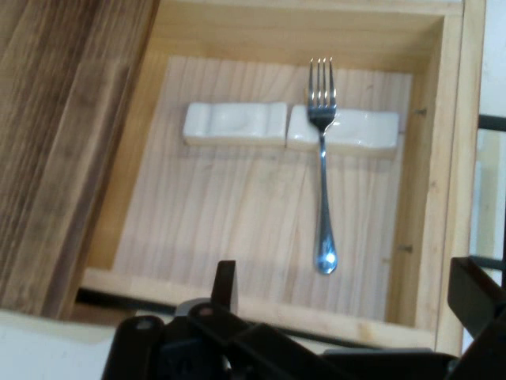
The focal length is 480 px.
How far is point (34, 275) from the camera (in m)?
0.37
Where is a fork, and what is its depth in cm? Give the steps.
Location: (322, 107)
Edges: (321, 62), (323, 273)
Span in pixels = sqrt((323 - 321)^2 + (273 - 62)^2) = 211 px
True span ≈ 21.9 cm
Distance = focal length * true span / span in pixels = 480 * 21.9 / 211 = 49.8 cm
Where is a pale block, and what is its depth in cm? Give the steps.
Location: (224, 123)
Edges: (185, 124), (285, 124)
Span in pixels = 285 - 185 = 100 px
True span ≈ 10.2 cm
Distance = focal length * true span / span in pixels = 480 * 10.2 / 100 = 49.0 cm
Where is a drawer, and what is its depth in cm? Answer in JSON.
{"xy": [185, 207], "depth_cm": 48.0}
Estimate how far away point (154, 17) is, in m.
0.44
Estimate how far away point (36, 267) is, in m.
0.37
